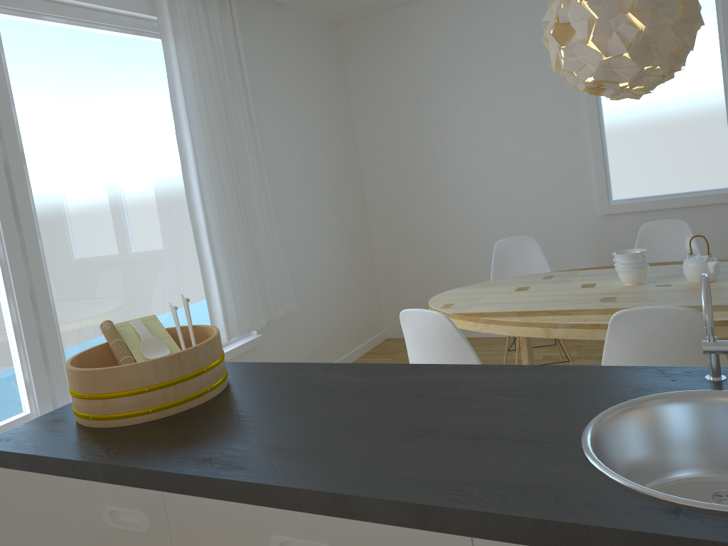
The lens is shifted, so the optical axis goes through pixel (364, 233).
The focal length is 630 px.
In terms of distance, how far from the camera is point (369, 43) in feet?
16.9

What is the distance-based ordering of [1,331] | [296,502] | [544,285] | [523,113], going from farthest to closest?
[523,113]
[544,285]
[1,331]
[296,502]

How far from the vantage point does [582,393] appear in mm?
1213

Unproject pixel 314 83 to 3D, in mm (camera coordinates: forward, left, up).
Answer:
(4846, 381, 1153)

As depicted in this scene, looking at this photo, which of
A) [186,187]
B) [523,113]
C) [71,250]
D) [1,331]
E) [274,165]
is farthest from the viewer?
[523,113]

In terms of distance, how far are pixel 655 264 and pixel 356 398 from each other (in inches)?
99.7

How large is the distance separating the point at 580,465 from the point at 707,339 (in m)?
0.43

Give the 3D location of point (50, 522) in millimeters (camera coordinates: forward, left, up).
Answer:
(1345, 671, -619)

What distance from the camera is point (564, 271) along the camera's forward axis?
3535 millimetres

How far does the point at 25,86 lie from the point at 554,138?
3.41 m

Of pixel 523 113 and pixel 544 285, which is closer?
pixel 544 285

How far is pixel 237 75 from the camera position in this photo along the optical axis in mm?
3953

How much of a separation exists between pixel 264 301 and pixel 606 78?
236cm

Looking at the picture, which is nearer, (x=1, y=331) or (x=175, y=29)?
(x=1, y=331)

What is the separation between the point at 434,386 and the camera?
138cm

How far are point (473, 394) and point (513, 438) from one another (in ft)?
0.76

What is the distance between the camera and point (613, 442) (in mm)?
1089

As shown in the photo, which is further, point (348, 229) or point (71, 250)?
point (348, 229)

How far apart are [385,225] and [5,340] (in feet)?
10.5

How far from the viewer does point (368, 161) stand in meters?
5.32

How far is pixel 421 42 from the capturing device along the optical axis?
495cm

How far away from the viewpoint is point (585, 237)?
4.59 meters

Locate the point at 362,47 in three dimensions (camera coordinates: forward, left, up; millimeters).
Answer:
(5192, 9, 1535)
